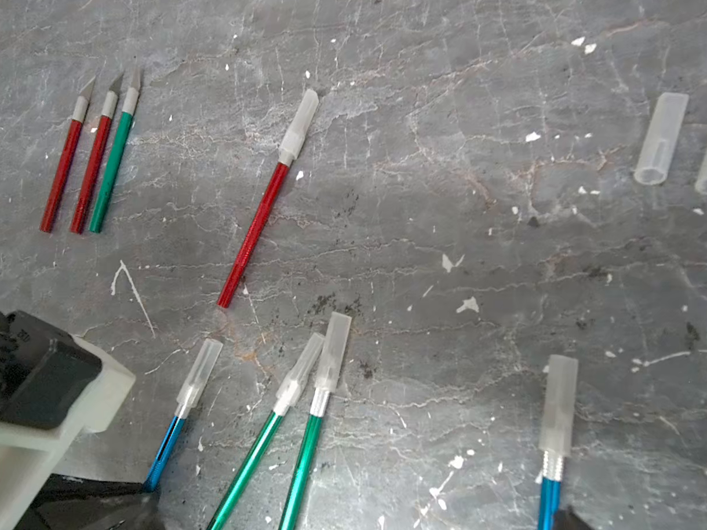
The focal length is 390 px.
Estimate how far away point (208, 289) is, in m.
0.260
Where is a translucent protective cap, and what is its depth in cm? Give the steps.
Position in the image: (658, 146)
Edge pixels: (647, 185), (675, 92)
Size in pixels = sqrt((675 - 647)**2 + (185 - 92)**2) = 97 px
True size ~ 4.4 cm
Depth = focal length * true size / size in pixels = 390 * 4.4 / 97 = 17.7 cm
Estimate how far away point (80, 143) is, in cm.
33.6
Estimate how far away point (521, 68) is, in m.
0.215
